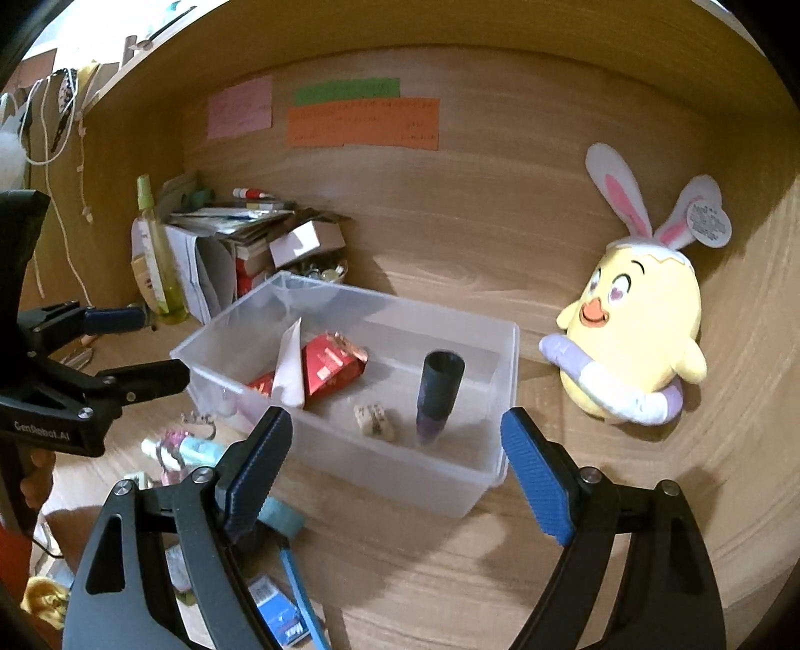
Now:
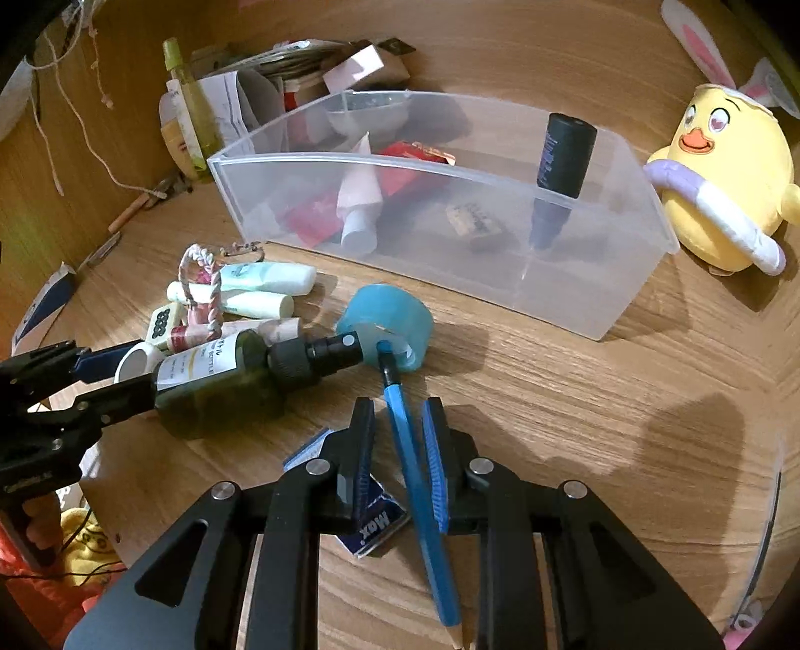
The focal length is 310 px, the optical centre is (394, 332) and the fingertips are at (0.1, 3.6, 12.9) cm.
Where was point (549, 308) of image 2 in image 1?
[418, 501]
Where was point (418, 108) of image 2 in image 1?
[344, 295]
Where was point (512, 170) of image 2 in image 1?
[423, 349]
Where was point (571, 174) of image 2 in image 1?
[440, 408]
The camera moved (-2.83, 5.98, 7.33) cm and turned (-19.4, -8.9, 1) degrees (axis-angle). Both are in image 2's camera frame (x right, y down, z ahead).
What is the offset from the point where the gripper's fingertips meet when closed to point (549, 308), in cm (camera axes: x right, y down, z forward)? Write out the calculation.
Same point in image 1: (418, 501)
Lens distortion: too large to triangulate
Depth by eye ≈ 14.3 cm
Right of the camera ≈ 7.9 cm
Down from the camera ≈ -1.2 cm
From the fingertips = (right, down, depth) - fingertips = (7.9, -1.2, 14.3) - (0.1, 3.6, 12.9) = (7.8, -4.8, 1.4) cm
Would the fingertips close on that exact spot? no
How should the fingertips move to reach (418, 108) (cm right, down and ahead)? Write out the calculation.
Same point in image 1: (344, 295)
Lens distortion: too large to triangulate
Depth by eye ≈ 21.7 cm
Right of the camera ≈ 2.1 cm
Down from the camera ≈ -19.4 cm
From the fingertips = (right, down, depth) - fingertips = (2.1, -19.4, 21.7) - (0.1, 3.6, 12.9) = (2.0, -23.0, 8.8) cm
Would the fingertips close on that exact spot? no
